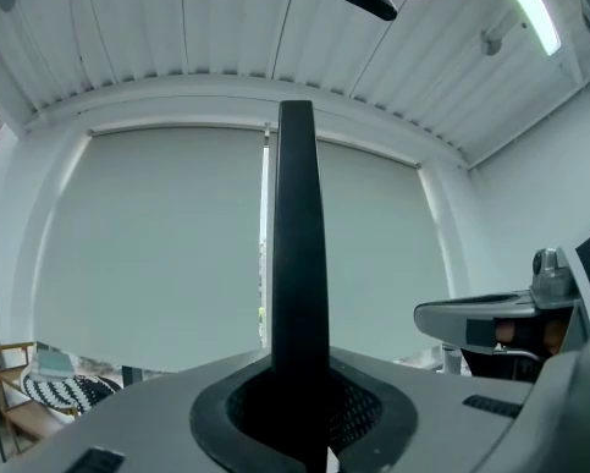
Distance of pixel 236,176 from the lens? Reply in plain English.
It's about 1.34 meters away.
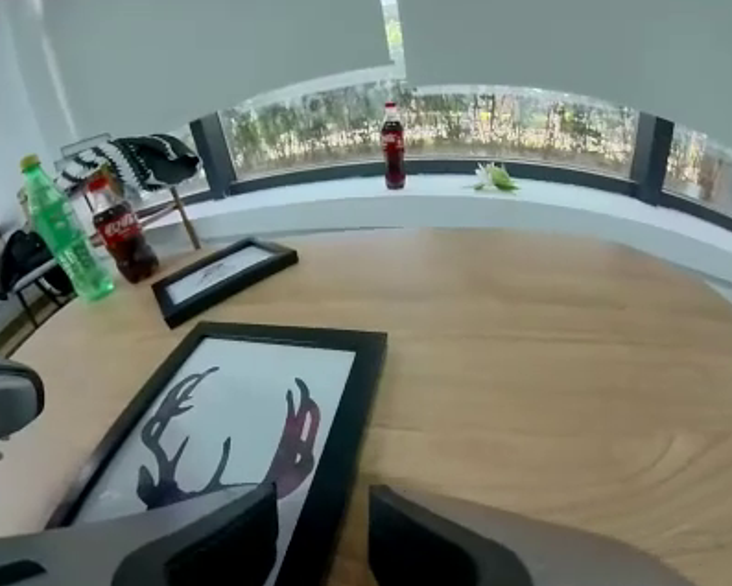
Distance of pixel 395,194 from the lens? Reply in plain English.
It's about 0.82 meters away.
